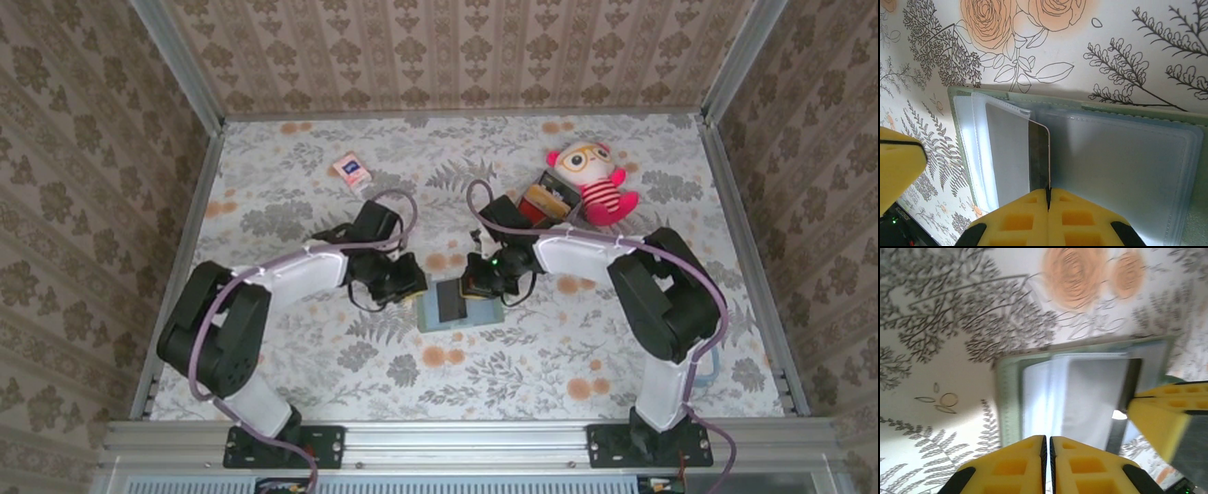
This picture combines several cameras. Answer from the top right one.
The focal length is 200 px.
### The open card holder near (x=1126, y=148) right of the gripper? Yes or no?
Yes.

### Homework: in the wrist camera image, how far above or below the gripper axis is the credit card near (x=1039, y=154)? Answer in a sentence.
In end-effector coordinates, the vertical delta from the gripper's pointing axis to the credit card near (x=1039, y=154) is 1.7 centimeters up.

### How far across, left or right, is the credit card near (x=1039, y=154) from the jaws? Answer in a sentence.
The sideways correction needed to align the end effector with the credit card near (x=1039, y=154) is 0.4 centimeters left.

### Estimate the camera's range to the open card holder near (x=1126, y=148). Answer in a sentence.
Measured from the camera, the open card holder near (x=1126, y=148) is 7.8 centimeters away.

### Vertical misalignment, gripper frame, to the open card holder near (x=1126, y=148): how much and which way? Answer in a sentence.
For the arm to point straight at the open card holder near (x=1126, y=148), its up/down shift in the gripper's own frame is 2.9 centimeters up.

